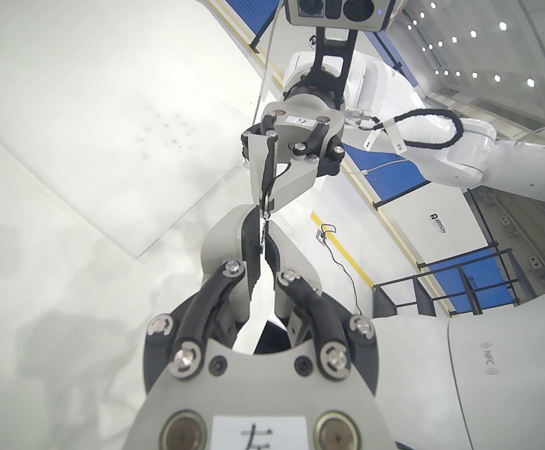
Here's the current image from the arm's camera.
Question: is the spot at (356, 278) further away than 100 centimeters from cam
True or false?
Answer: true

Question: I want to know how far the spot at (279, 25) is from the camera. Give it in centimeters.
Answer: 235.7 centimeters

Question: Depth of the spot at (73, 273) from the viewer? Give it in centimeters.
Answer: 15.2 centimeters

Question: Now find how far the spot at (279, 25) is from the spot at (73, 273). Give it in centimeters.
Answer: 333.7 centimeters

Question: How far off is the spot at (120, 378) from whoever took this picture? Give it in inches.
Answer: 5.8 inches

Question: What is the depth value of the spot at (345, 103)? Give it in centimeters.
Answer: 21.9 centimeters

